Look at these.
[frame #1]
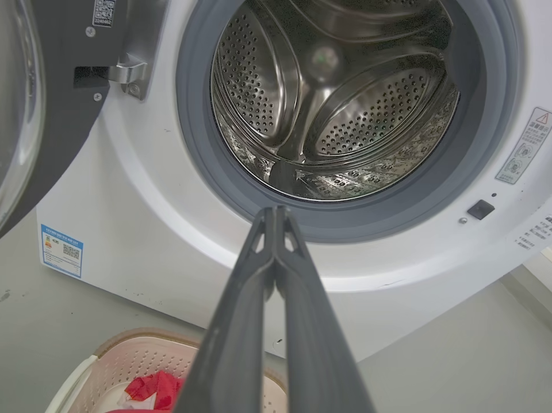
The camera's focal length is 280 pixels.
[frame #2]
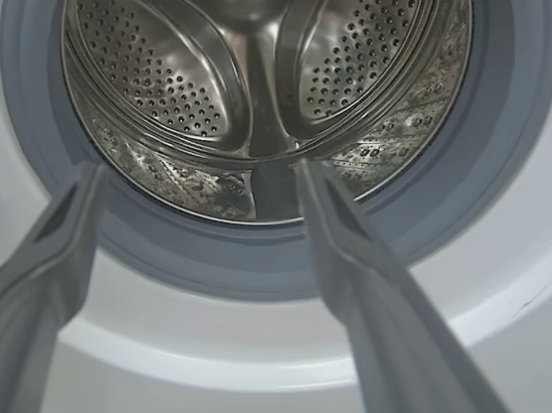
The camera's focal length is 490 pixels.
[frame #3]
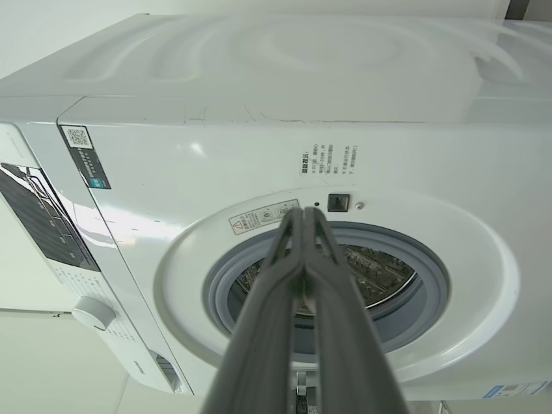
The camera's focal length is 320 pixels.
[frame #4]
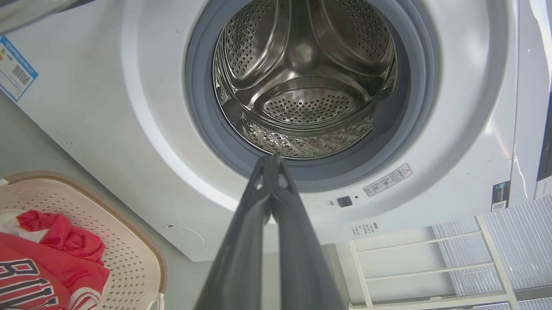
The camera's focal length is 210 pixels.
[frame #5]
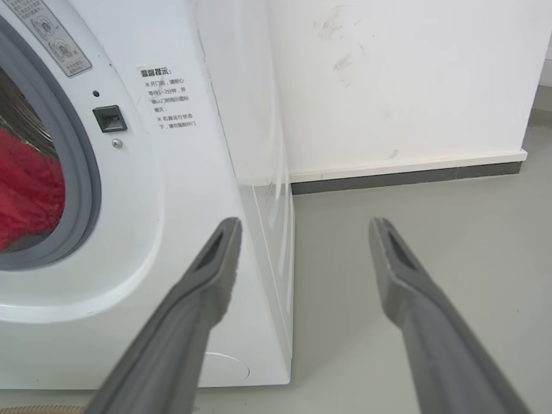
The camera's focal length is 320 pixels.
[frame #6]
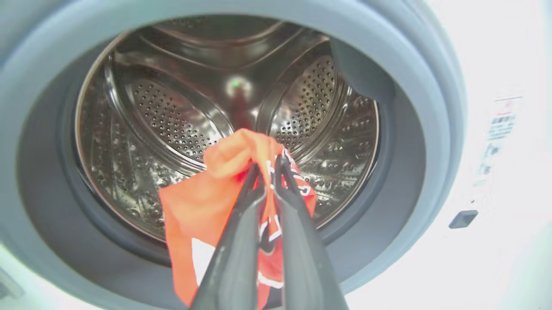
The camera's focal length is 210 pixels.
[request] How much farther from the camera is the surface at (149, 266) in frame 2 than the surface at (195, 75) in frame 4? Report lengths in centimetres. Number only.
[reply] 6.8
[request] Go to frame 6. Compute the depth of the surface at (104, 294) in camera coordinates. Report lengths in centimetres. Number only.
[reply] 18.7
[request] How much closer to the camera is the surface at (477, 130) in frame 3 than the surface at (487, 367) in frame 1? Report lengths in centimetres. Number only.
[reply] 61.7
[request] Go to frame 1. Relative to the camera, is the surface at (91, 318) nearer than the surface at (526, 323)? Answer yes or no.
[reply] Yes.
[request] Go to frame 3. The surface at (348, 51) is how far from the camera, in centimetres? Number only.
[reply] 41.0
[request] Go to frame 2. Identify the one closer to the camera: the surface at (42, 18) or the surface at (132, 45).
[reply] surface at (42, 18)
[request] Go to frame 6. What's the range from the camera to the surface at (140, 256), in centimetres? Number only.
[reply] 22.8
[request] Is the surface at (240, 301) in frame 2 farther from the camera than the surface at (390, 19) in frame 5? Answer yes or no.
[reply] No.
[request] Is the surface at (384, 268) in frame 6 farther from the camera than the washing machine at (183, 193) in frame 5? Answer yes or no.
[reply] No.
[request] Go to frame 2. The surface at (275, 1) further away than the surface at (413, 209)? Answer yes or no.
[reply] Yes.
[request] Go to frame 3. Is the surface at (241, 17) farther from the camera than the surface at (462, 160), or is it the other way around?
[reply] surface at (241, 17)
